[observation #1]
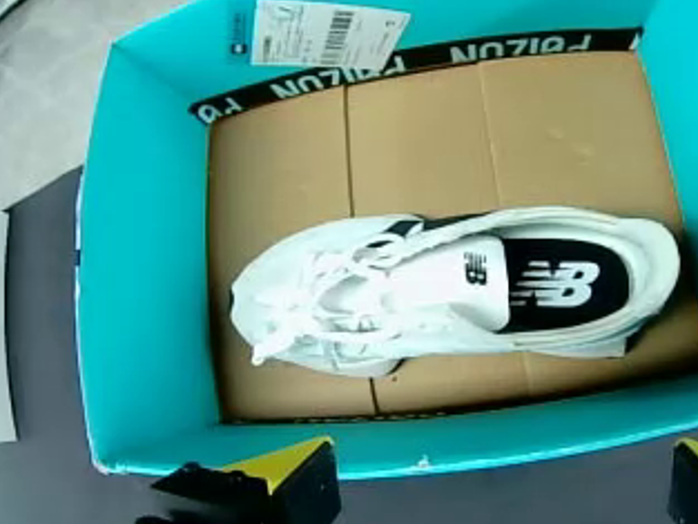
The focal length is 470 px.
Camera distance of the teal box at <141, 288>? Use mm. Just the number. 318
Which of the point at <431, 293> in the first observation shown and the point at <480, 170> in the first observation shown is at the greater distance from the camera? point at <480, 170> in the first observation shown
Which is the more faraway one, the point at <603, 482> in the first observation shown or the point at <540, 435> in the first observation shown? point at <603, 482> in the first observation shown
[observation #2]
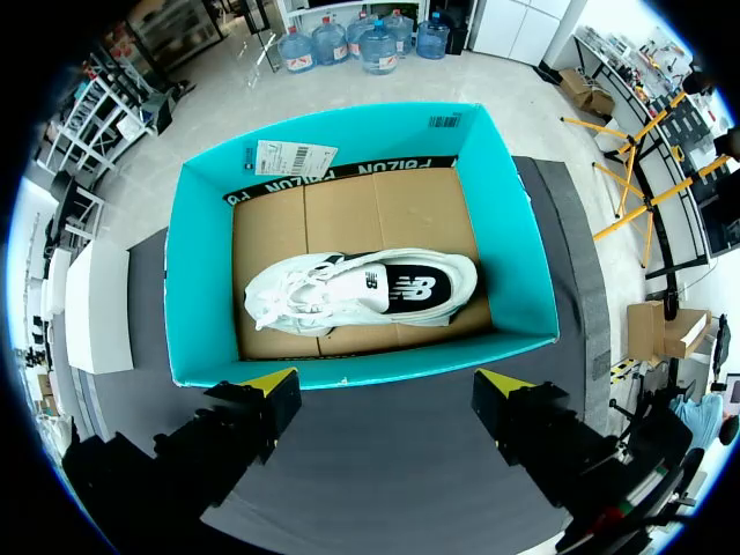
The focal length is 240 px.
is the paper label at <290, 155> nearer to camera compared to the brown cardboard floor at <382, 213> Yes.
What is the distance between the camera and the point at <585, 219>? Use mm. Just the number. 369
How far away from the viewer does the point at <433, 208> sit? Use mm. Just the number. 359
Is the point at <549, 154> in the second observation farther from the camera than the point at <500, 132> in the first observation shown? Yes.
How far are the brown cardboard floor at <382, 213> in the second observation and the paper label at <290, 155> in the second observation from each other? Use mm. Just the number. 161
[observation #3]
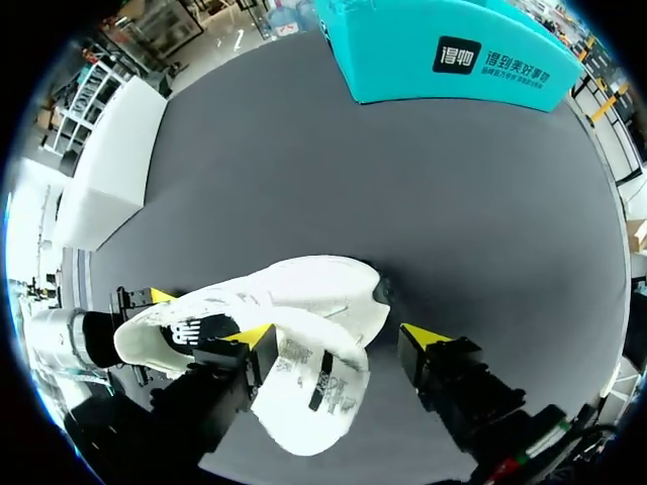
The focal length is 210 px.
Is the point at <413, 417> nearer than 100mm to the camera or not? No.
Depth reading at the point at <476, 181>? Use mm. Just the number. 194
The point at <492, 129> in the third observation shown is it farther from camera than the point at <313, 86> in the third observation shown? No.
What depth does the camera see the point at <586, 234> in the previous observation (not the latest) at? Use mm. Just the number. 364
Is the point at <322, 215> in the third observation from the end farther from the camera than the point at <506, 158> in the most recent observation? Yes.
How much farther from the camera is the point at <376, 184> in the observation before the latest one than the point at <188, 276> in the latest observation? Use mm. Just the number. 135
